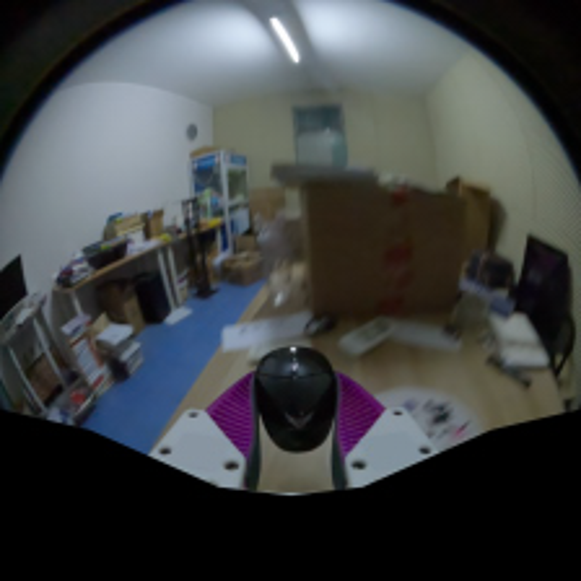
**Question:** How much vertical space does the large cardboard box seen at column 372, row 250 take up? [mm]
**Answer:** about 302 millimeters

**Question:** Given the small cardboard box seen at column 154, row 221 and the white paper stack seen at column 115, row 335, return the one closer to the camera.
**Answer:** the white paper stack

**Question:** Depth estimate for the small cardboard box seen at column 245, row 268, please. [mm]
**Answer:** about 2685 millimeters

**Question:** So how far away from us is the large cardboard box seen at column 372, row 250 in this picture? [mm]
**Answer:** about 475 millimeters

